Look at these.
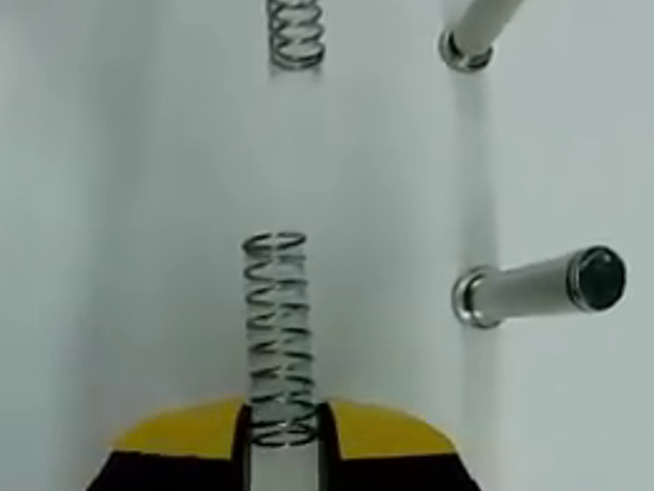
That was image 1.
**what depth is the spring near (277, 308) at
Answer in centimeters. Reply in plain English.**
13.0 cm, roughly.

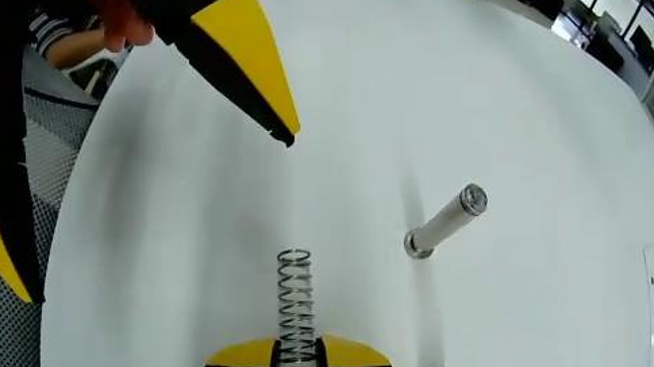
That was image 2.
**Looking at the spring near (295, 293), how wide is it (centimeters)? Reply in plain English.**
Maybe 1.6 cm.

